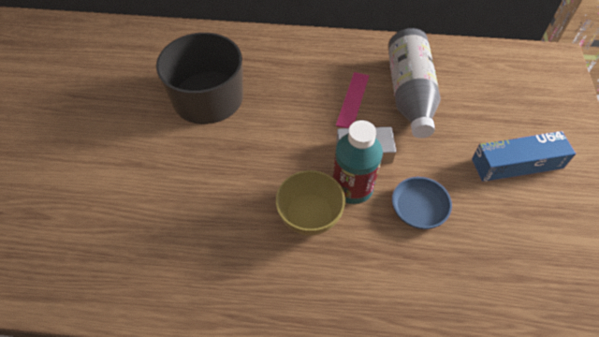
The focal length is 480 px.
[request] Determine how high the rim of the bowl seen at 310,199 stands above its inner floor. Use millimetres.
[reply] 36 millimeters
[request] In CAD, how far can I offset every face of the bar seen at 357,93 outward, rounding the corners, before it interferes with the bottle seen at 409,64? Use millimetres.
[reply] 35 millimeters
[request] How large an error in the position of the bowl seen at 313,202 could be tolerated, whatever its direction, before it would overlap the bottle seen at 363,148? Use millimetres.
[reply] 5 millimeters
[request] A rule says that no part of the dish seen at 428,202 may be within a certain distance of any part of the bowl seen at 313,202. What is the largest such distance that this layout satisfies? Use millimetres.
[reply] 68 millimeters
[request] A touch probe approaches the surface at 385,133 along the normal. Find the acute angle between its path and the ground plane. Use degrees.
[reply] 90°
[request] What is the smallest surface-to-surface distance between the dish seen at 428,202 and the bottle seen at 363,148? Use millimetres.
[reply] 25 millimeters
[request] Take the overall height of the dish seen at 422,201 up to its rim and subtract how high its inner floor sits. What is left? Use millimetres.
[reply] 12 millimeters
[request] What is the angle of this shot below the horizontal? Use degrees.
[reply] 56°
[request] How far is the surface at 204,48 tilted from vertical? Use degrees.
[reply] 4°
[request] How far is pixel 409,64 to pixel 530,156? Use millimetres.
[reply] 206 millimeters
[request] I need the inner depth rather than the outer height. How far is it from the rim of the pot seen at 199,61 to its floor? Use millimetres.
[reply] 72 millimeters
